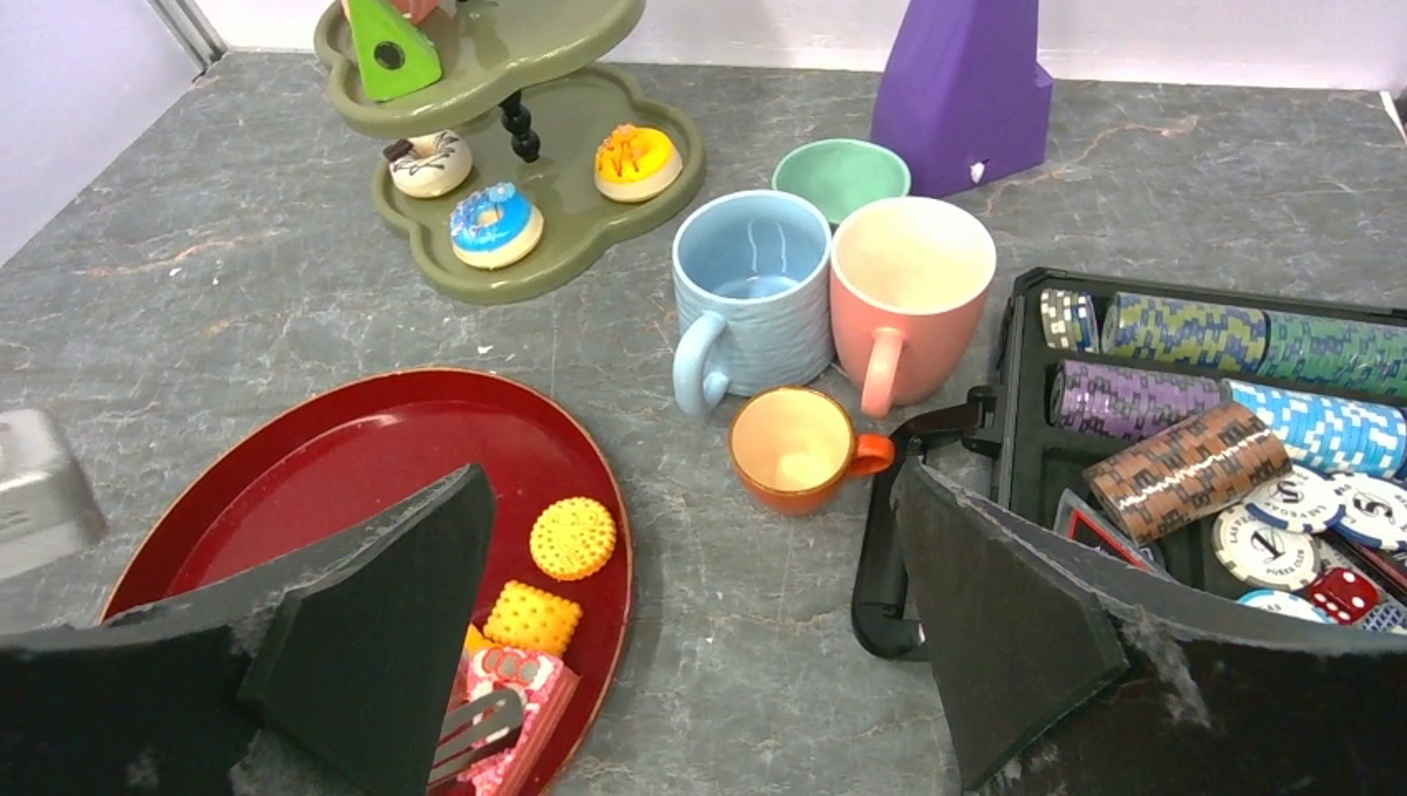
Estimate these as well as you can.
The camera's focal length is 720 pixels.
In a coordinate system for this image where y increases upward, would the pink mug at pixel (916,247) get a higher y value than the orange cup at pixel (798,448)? yes
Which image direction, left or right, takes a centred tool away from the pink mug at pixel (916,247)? left
